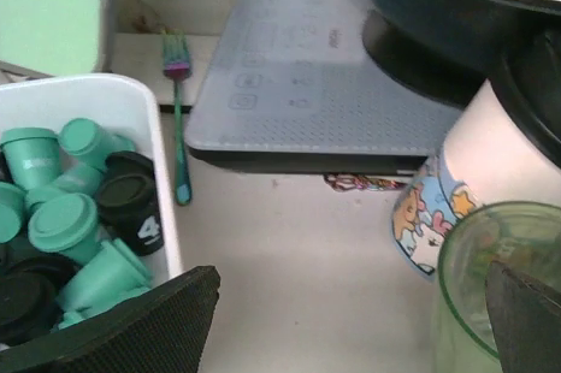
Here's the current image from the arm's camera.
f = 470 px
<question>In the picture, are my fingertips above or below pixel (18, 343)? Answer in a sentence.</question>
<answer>The fingertips appear above pixel (18, 343) in the picture.</answer>
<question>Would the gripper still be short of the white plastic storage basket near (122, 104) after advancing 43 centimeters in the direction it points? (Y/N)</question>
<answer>N</answer>
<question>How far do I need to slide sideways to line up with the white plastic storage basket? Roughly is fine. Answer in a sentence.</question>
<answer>With respect to the gripper tips, the lateral displacement of the white plastic storage basket is 15 centimeters to the left.</answer>
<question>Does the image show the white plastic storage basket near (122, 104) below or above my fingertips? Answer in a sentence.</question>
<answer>The white plastic storage basket near (122, 104) appears above the fingertips in the image.</answer>
